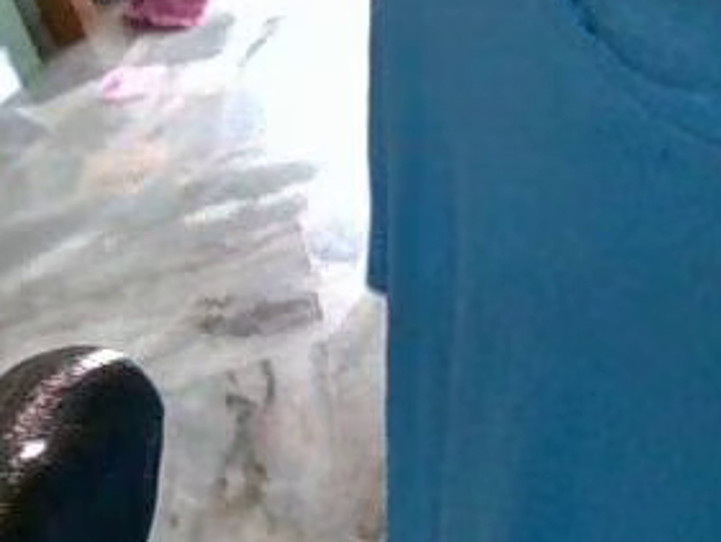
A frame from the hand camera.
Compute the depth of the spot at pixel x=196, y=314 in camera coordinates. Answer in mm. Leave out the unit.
1381
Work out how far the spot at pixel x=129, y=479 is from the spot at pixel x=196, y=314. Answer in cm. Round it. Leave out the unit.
130
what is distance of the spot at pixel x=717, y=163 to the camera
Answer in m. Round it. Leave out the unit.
0.24
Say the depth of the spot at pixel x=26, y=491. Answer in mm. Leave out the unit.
75
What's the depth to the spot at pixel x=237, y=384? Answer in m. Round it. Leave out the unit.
1.24
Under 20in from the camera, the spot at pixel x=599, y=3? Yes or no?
Yes
